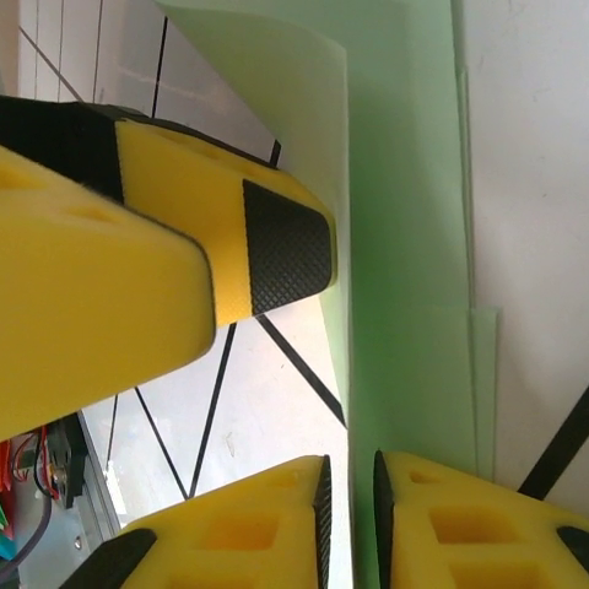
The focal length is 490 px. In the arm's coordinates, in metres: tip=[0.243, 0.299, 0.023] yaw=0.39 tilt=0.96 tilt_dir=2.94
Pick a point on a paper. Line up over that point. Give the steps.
Paper: pixel (309, 61)
Going straight down, the gripper lands at: (402, 462)
Offset right in the image ≈ -0.022 m
Offset up in the image ≈ 0.092 m
Image right, in the arm's axes = (cos(yaw), sin(yaw)) = (cos(0.39), sin(0.39)) = (0.925, 0.380)
Image up, in the arm's axes = (-sin(yaw), cos(yaw)) = (-0.380, 0.925)
Move = offset right × image right + offset up × image up = -0.022 × (0.925, 0.380) + 0.092 × (-0.380, 0.925) = (-0.055, 0.077) m
Goal = tip + move = (0.243, 0.299) + (-0.055, 0.077) = (0.188, 0.376) m
Length of the move = √((-0.055)² + 0.077²) = 0.095 m
Lined up before moving (within 0.02 m)? 0.095 ≥ 0.02, so no
